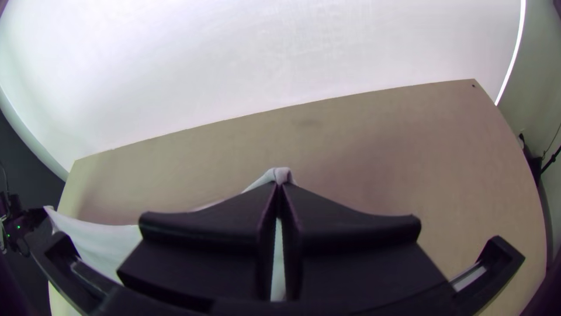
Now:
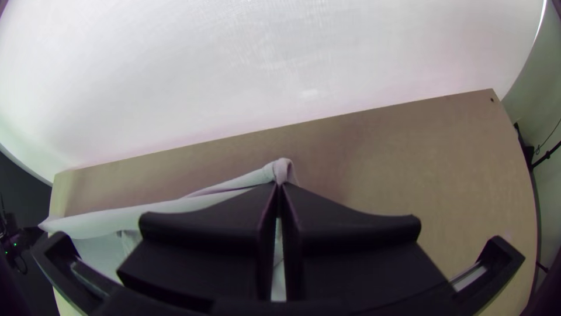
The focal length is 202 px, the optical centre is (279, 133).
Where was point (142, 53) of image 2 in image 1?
[209, 42]
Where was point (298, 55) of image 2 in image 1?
[319, 53]
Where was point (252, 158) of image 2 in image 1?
[285, 122]
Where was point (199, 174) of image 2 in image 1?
[240, 136]
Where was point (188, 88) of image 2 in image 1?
[238, 73]
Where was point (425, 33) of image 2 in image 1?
[408, 37]
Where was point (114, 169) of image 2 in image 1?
[153, 143]
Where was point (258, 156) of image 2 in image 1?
[289, 121]
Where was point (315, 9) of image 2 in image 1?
[329, 21]
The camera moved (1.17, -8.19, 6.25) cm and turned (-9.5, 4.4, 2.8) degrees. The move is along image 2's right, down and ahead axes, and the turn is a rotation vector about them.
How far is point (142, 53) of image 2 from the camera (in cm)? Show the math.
Same point in image 1: (209, 42)
Lens distortion: too large to triangulate
Depth ≈ 15.2 cm
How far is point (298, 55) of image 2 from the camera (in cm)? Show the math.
Same point in image 1: (319, 53)
Lens distortion: too large to triangulate
Depth ≈ 18.0 cm
